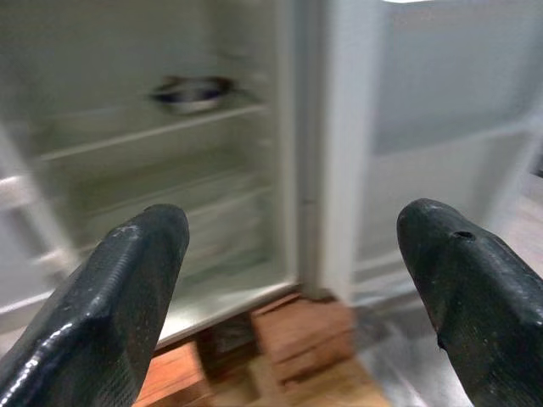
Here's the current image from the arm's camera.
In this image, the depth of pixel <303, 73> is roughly 0.52 m.
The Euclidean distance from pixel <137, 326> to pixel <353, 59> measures 0.46 m.
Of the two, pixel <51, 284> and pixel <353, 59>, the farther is pixel <51, 284>.
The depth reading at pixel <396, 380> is 0.87 m.
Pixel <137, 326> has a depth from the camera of 0.07 m.
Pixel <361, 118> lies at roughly 0.47 m from the camera.
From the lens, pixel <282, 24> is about 0.51 m away.
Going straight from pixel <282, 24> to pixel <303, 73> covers 0.08 m.
